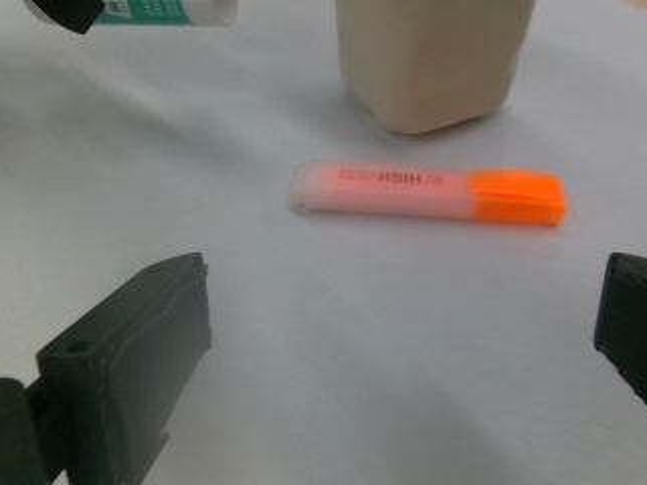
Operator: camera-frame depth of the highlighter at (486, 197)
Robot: 0.190 m
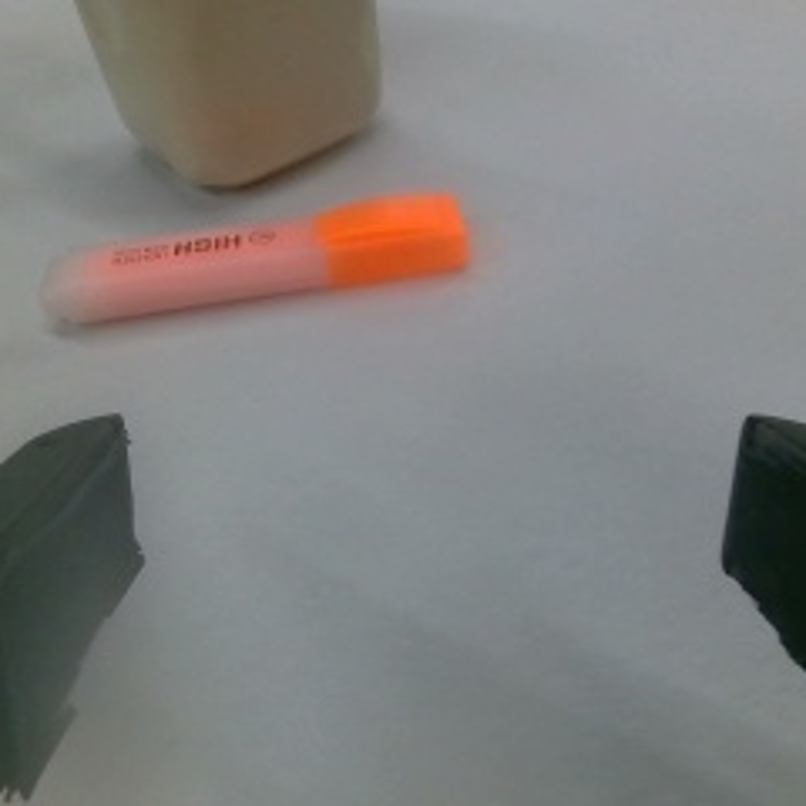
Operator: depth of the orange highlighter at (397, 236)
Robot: 0.200 m
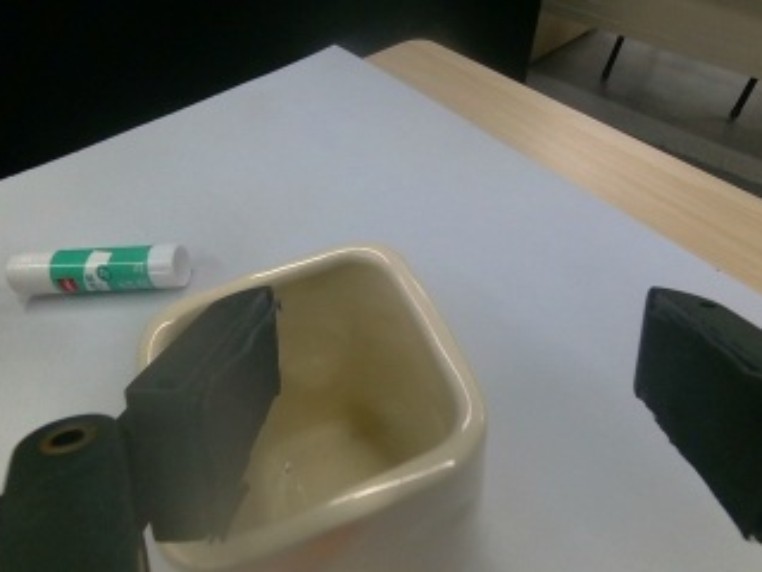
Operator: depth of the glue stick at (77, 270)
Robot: 0.288 m
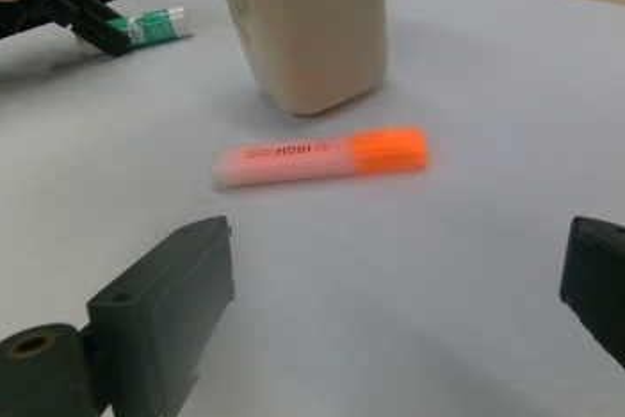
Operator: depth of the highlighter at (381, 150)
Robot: 0.207 m
